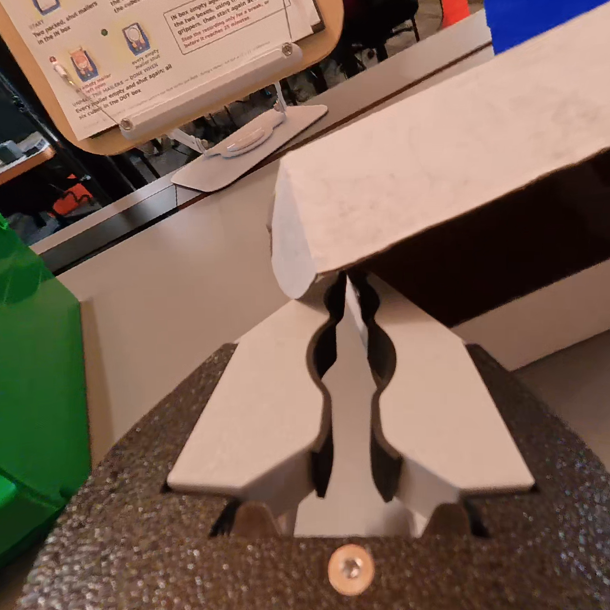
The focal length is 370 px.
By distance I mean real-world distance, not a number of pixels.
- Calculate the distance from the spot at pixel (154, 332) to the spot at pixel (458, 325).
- That's roughly 26.5 cm.
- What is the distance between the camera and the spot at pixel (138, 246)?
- About 47.7 cm from the camera.
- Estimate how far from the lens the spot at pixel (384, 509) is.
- Approximately 15.5 cm.
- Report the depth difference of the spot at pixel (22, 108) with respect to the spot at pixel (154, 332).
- by 103.6 cm
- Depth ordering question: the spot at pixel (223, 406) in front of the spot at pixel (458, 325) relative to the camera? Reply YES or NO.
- YES
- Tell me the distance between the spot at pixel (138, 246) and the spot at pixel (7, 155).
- ~152.3 cm
